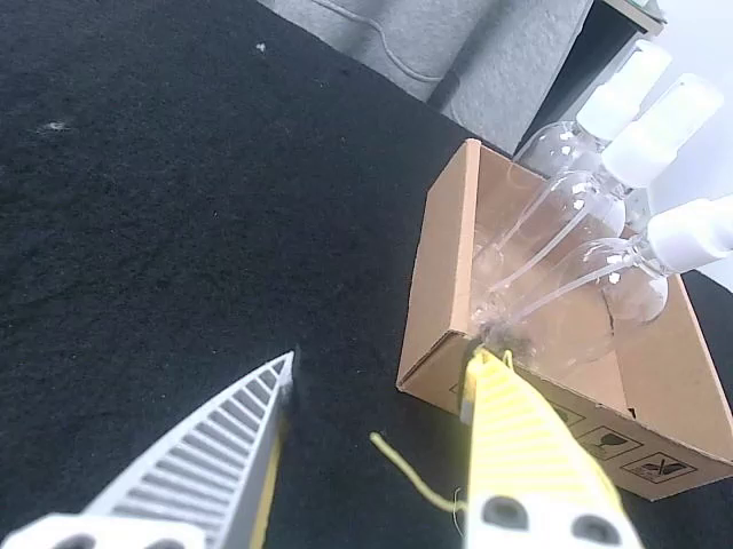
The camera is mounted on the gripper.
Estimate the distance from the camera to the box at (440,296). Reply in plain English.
Close to 223 mm.
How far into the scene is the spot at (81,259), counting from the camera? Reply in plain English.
The depth is 204 mm.
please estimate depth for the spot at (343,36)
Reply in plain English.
I'd estimate 547 mm.
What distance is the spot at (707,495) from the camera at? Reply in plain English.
Close to 277 mm.
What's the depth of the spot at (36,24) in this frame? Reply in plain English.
Looks like 264 mm.
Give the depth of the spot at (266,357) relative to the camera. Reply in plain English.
About 213 mm.
